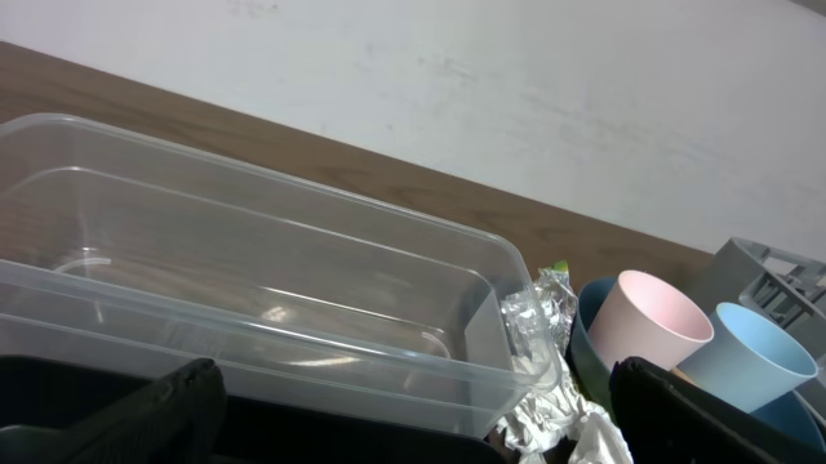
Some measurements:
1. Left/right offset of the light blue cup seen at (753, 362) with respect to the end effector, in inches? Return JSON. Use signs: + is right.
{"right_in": 9.9}
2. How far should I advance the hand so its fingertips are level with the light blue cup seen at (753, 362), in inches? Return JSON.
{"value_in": 6.5}
